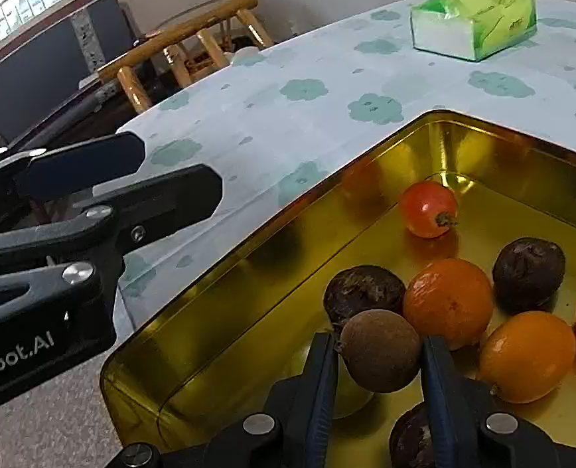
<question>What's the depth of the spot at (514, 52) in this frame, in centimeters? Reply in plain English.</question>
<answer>Somewhere near 36.3 centimetres.</answer>
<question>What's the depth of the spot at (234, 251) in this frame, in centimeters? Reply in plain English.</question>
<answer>Somewhere near 18.6 centimetres.</answer>
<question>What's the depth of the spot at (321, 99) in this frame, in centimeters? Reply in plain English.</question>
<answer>Somewhere near 38.7 centimetres.</answer>
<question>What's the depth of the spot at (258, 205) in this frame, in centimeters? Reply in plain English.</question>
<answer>Somewhere near 28.9 centimetres.</answer>
